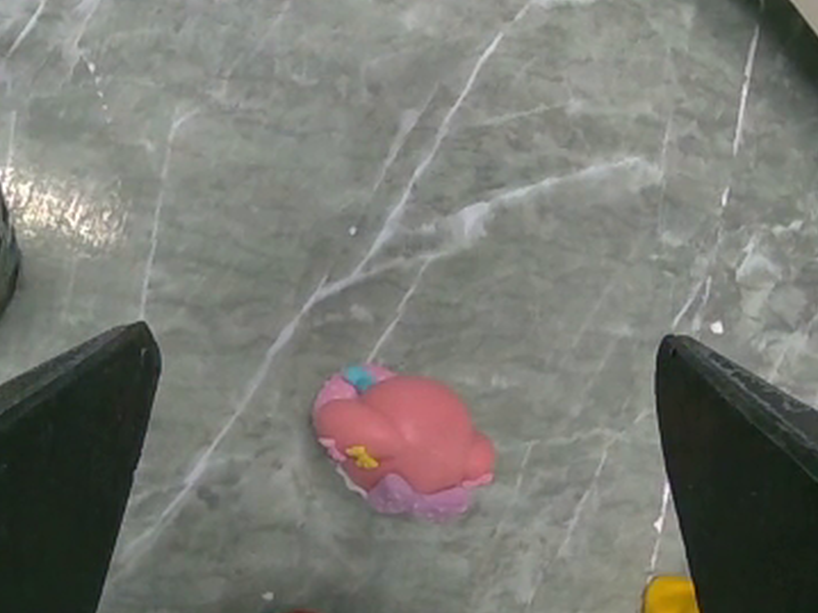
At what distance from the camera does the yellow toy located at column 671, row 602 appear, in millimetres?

342 millimetres.

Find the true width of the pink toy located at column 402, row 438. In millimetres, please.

41 millimetres.

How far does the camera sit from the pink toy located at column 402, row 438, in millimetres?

260 millimetres.

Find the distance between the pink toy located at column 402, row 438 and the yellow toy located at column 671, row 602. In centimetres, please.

15.3 centimetres.

